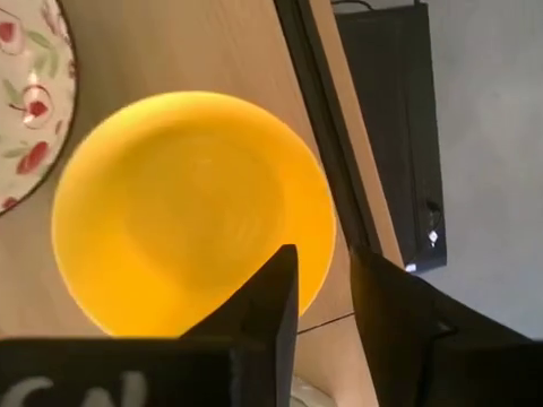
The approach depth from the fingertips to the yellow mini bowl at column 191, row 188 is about one hundred three millimetres.
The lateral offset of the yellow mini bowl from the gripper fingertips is sixty-three millimetres left.
